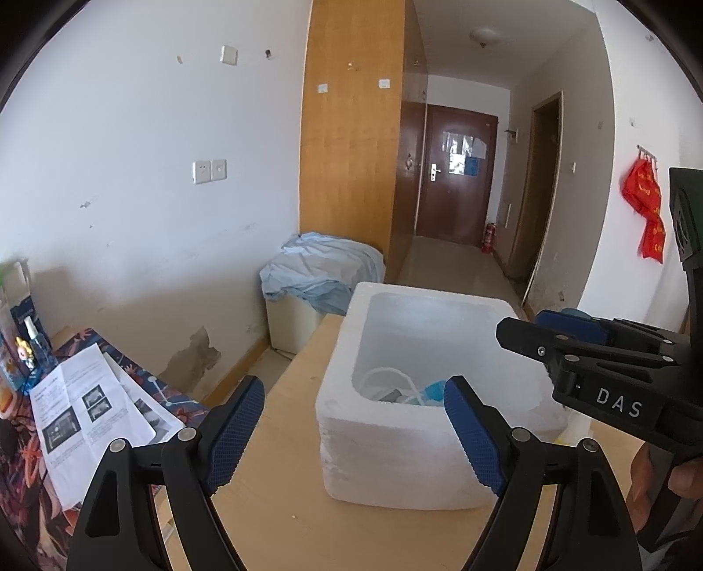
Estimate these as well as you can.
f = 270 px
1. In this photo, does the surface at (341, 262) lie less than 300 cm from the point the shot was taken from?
yes
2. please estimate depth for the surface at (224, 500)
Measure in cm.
20.5 cm
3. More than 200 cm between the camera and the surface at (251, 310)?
no
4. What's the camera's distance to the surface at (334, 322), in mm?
510 mm
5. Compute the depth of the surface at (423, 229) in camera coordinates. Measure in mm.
3790 mm
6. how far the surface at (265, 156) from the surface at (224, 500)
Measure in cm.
134.3 cm
